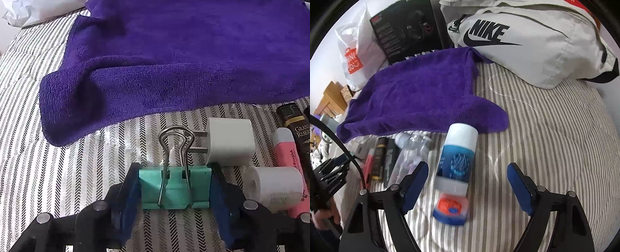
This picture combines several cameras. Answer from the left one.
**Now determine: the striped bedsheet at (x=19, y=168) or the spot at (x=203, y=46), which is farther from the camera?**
spot at (x=203, y=46)

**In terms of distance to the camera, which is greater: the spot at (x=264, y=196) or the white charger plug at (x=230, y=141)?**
white charger plug at (x=230, y=141)

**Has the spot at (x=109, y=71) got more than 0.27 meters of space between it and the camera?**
No.

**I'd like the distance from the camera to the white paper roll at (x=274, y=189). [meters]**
0.087

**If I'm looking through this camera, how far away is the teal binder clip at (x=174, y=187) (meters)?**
0.105

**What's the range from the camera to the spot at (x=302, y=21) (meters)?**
0.217

